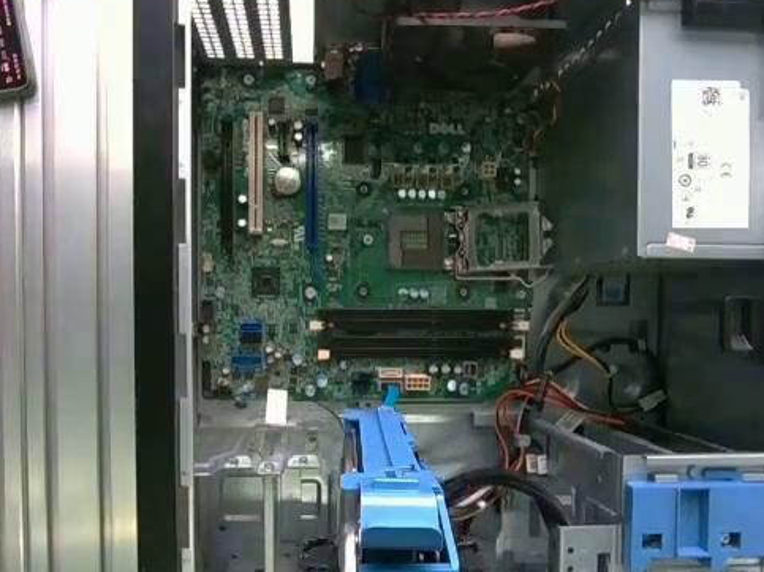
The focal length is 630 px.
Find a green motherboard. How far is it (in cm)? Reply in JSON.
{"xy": [372, 248], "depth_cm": 46.6}
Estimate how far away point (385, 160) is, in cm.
46.4
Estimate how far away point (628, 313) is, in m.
0.488
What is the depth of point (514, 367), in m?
0.475
